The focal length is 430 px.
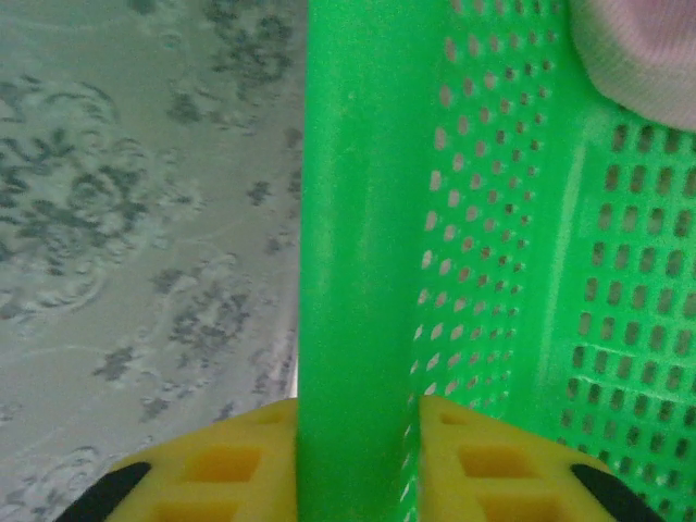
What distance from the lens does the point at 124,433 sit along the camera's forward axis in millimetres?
155

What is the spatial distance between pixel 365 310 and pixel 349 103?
3.0cm

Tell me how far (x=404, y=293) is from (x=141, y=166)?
9.9 centimetres

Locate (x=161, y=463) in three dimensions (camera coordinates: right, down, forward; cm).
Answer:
(-2.9, 3.0, 6.3)

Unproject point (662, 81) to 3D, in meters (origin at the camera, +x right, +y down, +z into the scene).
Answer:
(0.091, -0.053, 0.124)

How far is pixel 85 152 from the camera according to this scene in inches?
4.38

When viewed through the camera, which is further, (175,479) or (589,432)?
(589,432)

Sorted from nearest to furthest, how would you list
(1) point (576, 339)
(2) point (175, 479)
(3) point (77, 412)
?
(2) point (175, 479) < (3) point (77, 412) < (1) point (576, 339)

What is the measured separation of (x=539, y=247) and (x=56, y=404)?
0.543 ft

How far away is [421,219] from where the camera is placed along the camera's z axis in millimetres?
70

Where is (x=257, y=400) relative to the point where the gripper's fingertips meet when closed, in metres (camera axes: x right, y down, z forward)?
(-0.055, 0.042, 0.144)

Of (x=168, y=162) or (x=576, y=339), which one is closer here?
(x=168, y=162)

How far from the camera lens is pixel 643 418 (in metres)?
0.153

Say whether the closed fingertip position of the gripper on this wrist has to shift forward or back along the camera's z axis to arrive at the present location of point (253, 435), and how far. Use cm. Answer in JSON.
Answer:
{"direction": "back", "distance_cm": 2.1}

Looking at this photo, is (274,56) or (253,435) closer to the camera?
(253,435)

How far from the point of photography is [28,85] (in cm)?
9.6

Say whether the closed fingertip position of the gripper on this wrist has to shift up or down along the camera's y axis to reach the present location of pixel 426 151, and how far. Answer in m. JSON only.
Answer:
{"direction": "up", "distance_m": 0.052}

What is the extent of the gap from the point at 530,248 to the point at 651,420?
0.252 ft

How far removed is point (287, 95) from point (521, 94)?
0.310 feet

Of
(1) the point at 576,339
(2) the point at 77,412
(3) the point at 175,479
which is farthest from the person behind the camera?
(1) the point at 576,339

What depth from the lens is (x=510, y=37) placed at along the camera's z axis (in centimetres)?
11.2

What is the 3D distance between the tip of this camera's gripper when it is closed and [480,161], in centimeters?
7.3

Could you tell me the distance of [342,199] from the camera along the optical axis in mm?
62

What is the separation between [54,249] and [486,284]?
0.122 metres

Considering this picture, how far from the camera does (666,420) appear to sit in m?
0.149

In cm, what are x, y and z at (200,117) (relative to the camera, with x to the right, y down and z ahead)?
(-5.1, -4.8, 14.1)

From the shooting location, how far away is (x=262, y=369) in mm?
231
